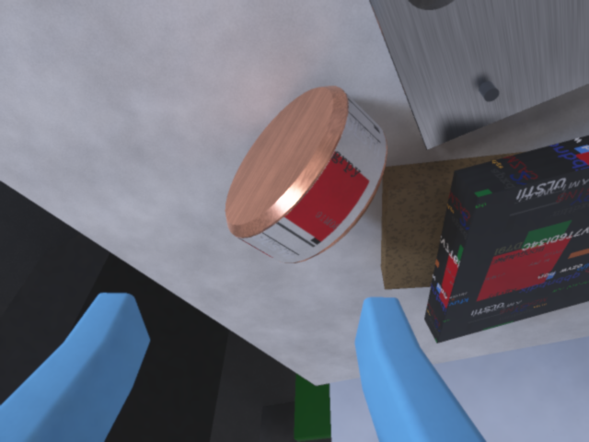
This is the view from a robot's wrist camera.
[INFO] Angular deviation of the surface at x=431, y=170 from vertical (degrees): 0°
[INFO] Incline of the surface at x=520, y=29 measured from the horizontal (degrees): 0°
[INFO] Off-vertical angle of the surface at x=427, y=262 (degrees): 90°
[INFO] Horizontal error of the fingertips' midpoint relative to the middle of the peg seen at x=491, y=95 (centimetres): 10 cm
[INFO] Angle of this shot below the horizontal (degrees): 44°
